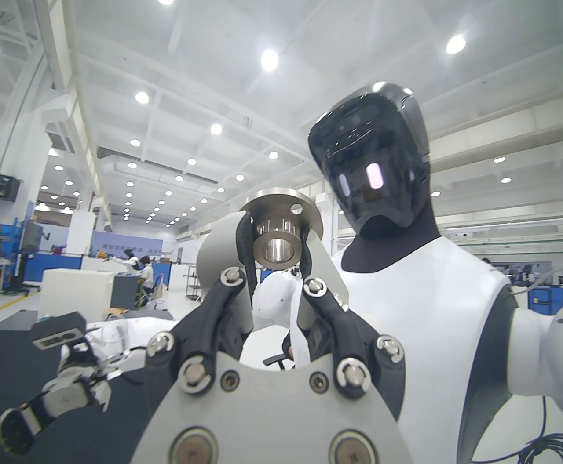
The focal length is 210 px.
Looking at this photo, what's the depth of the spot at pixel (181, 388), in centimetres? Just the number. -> 5.5
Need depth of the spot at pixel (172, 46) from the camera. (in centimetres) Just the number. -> 377.2
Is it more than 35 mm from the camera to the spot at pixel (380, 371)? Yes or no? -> Yes.
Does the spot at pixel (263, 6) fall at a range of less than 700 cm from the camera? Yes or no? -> Yes.
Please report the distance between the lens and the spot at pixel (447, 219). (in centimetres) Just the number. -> 630.8
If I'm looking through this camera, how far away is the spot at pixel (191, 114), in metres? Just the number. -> 5.263
